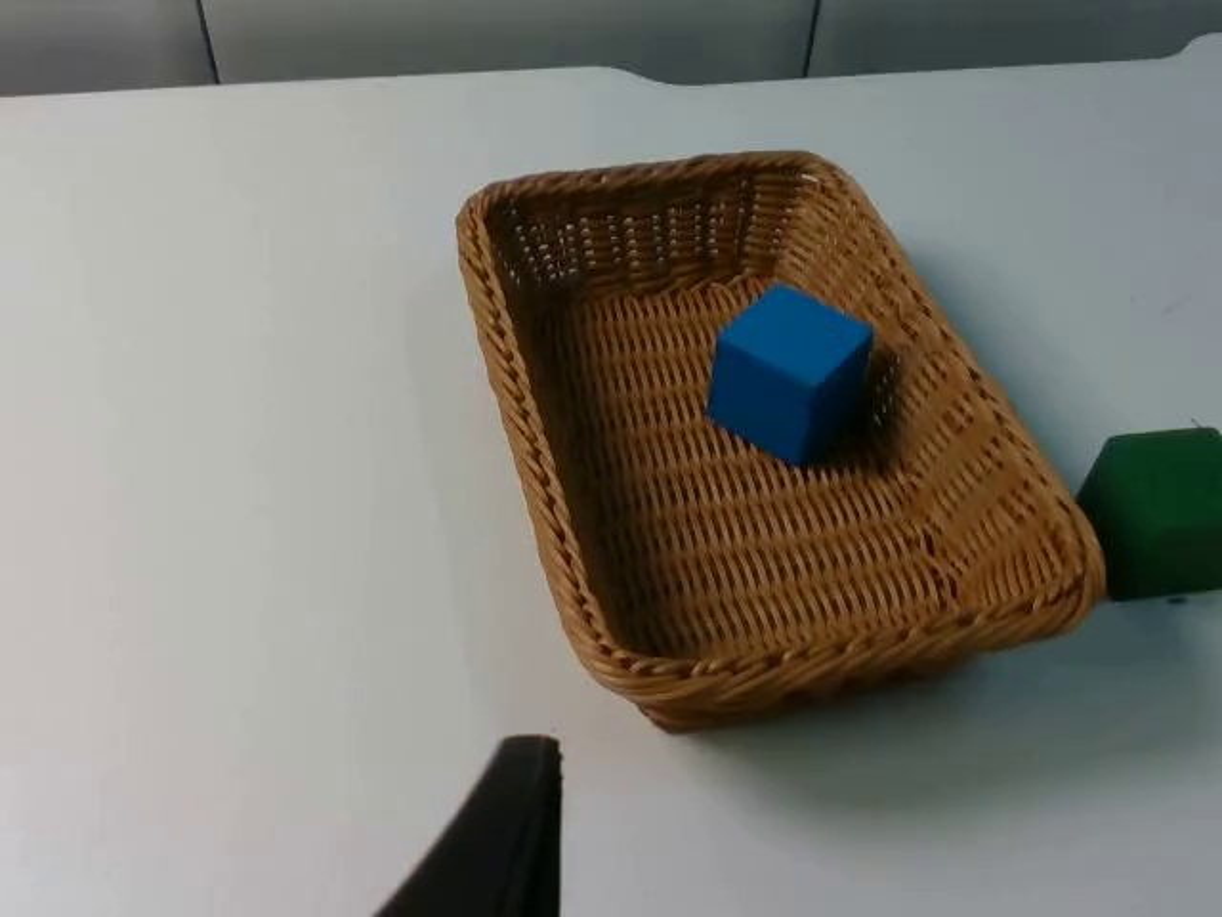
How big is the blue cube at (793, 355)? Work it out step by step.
Real size ≈ 6.7 cm
Edges: (752, 440), (820, 303)
Apparent size = √((820 - 752)² + (440 - 303)²) = 153 px
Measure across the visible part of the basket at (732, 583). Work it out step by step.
Real size ≈ 19.7 cm
Edges: (523, 481), (971, 354)
Apparent size = √((971 - 523)² + (481 - 354)²) = 466 px
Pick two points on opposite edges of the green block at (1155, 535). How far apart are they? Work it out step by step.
Real size ≈ 6.6 cm
Edges: (1147, 434), (1161, 594)
Apparent size = √((1161 - 1147)² + (594 - 434)²) = 161 px
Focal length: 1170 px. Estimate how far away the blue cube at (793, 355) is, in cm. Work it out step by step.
Distance from the camera = focal length × real size / apparent size = 1170 × 6.7 / 153 = 51.2 cm
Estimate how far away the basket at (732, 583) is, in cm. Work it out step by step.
Distance from the camera = focal length × real size / apparent size = 1170 × 19.7 / 466 = 49.5 cm
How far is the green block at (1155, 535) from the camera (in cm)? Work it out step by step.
Distance from the camera = focal length × real size / apparent size = 1170 × 6.6 / 161 = 48.0 cm
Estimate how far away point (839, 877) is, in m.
0.41
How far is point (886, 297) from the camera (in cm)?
53.5
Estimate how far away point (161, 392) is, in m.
0.56
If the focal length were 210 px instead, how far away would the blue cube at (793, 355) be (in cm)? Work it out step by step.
Distance from the camera = focal length × real size / apparent size = 210 × 6.7 / 153 = 9.2 cm
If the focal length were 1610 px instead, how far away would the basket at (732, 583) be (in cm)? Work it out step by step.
Distance from the camera = focal length × real size / apparent size = 1610 × 19.7 / 466 = 68.1 cm
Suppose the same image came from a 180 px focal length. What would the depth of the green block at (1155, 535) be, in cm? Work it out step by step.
Distance from the camera = focal length × real size / apparent size = 180 × 6.6 / 161 = 7.4 cm
